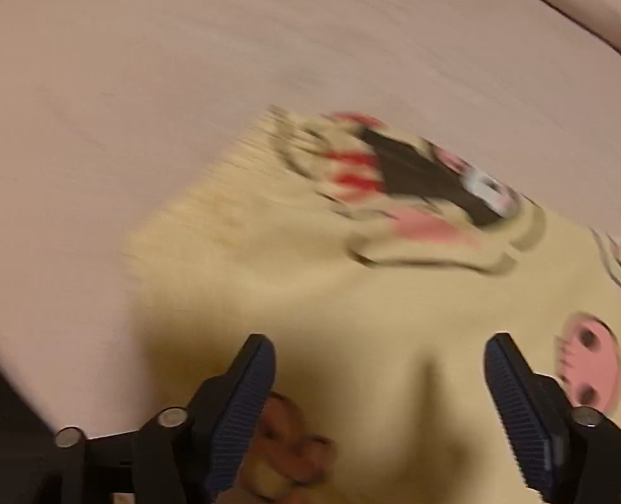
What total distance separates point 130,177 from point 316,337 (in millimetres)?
118

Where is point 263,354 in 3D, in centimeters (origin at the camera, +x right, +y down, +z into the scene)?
(-1.4, 2.8, 10.6)

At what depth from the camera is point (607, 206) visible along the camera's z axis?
220mm

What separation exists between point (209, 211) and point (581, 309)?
7.78 inches

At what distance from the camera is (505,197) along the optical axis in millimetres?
204

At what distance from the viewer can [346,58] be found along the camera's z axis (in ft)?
0.803

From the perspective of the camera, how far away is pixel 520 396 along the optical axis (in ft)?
0.252

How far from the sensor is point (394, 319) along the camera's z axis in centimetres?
16.3

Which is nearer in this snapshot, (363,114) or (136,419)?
(136,419)

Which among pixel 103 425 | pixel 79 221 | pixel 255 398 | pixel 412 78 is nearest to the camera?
pixel 255 398

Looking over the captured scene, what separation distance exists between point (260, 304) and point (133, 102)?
0.464ft

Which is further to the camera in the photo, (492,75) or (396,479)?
(492,75)

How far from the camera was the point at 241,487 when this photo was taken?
12.6 cm

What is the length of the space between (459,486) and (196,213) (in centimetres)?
16.3

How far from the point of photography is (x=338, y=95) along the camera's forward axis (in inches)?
8.87

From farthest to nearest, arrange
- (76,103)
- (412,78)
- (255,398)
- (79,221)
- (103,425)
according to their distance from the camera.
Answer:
(412,78) → (76,103) → (79,221) → (103,425) → (255,398)

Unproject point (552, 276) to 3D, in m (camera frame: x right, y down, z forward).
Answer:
(0.129, 0.015, 0.183)

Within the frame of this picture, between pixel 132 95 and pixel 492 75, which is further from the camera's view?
pixel 492 75

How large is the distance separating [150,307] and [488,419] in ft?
0.490

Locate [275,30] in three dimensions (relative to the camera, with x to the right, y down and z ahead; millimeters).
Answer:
(-31, -157, 250)

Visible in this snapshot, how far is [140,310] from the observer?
0.497 ft

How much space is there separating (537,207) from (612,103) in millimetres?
236

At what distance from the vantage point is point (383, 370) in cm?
15.2
